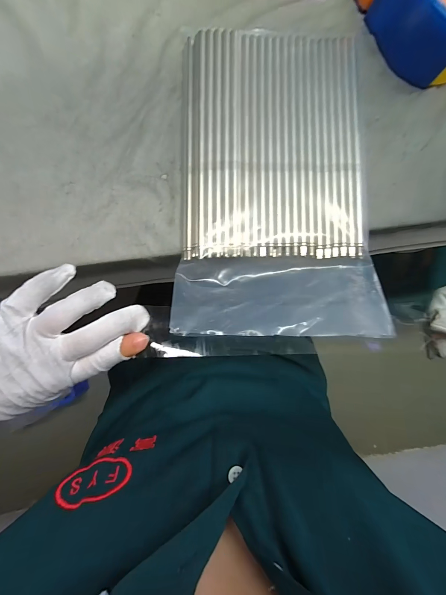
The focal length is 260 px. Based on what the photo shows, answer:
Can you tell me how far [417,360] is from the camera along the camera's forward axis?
1.576ft

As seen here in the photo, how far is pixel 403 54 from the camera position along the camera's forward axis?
274 mm

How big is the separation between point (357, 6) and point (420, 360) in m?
0.514

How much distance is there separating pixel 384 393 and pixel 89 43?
0.709 metres

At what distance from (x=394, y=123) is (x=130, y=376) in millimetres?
428

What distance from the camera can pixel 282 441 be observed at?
0.685 ft

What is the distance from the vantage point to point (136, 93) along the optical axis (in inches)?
10.87

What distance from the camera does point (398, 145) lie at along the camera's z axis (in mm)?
279

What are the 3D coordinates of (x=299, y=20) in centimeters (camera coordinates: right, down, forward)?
(8.2, -29.5, 28.2)

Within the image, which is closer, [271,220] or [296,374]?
[271,220]

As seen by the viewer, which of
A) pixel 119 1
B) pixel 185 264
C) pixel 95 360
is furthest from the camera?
pixel 119 1

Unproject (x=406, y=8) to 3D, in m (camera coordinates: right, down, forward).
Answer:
(0.177, -0.277, 0.254)

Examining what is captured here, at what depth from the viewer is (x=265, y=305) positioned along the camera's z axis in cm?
23.5

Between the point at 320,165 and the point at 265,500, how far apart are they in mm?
283

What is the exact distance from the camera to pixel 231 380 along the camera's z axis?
291 mm

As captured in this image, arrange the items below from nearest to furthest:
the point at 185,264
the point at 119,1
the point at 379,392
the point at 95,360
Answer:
the point at 95,360
the point at 185,264
the point at 119,1
the point at 379,392

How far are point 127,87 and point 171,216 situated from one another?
0.147 m

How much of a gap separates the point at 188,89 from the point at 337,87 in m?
0.151

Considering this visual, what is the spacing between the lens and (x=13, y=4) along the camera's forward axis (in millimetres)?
280

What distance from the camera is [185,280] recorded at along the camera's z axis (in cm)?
24.9

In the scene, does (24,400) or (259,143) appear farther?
(259,143)

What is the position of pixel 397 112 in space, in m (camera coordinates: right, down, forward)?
(0.185, -0.196, 0.280)

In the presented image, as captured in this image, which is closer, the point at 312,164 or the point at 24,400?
the point at 24,400
